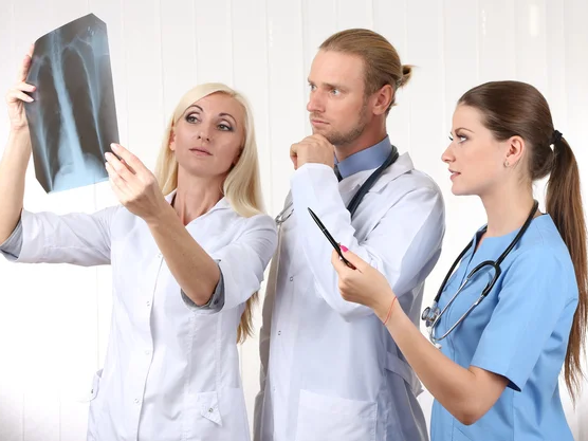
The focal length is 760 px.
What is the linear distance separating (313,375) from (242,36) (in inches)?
73.0

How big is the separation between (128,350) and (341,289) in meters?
0.63

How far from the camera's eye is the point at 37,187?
3.33 metres

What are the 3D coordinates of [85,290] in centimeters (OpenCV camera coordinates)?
(-90, 30, 326)

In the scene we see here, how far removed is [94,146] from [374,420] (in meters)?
0.84

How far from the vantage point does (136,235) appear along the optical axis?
1872 millimetres

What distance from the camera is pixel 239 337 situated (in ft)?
6.56

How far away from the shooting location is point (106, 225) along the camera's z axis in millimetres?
1968

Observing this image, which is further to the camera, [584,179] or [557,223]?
[584,179]

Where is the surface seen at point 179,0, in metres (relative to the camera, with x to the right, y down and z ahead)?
(-0.48, -0.93, 3.20)

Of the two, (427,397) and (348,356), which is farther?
(427,397)

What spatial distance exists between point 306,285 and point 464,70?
67.0 inches

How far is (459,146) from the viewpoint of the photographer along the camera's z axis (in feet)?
4.96

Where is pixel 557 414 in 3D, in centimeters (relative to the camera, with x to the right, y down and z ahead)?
(49, 36, 142)

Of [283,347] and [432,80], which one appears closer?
[283,347]

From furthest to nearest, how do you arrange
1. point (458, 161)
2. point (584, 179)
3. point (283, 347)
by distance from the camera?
point (584, 179), point (283, 347), point (458, 161)

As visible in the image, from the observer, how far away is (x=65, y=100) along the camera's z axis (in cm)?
162

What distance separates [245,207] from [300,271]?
0.22 m

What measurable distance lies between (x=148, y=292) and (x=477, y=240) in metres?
0.75

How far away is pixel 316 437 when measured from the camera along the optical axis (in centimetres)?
167

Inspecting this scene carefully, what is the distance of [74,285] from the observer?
327 centimetres

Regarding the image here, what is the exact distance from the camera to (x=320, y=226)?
4.76 ft

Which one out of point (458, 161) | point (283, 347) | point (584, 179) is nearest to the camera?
point (458, 161)
